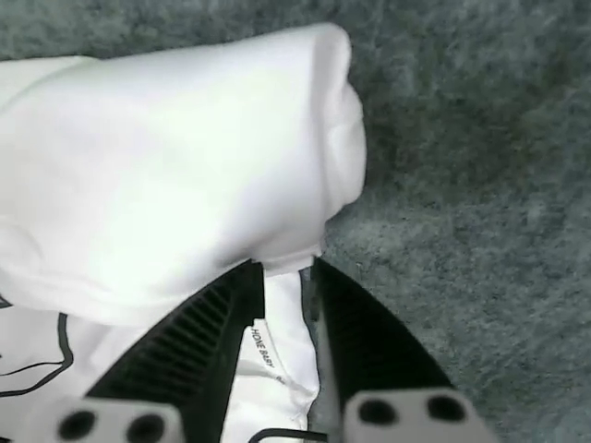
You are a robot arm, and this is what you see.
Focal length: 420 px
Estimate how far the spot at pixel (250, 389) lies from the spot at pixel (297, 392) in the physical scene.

24 mm

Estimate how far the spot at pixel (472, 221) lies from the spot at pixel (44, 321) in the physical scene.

178 mm

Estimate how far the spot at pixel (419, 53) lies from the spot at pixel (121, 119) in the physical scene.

79 mm

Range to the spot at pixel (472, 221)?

137 mm

